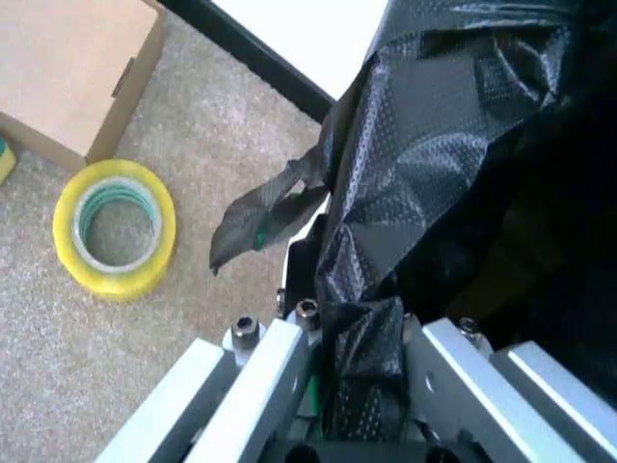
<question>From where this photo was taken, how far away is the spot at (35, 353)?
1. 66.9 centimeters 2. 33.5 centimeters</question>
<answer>2</answer>
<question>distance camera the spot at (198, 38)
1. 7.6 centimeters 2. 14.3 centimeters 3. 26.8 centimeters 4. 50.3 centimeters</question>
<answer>4</answer>
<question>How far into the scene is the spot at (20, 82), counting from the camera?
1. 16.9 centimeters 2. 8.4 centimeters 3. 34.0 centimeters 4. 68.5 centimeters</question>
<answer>3</answer>
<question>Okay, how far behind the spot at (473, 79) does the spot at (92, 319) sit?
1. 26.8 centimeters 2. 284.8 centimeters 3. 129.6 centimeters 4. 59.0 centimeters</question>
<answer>1</answer>
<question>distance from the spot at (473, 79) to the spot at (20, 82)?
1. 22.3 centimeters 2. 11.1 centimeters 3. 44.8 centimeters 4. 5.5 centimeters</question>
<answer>3</answer>
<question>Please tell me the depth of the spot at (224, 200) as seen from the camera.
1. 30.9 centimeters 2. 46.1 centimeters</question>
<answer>2</answer>
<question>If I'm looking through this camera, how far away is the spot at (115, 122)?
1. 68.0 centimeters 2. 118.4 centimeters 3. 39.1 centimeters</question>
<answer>3</answer>
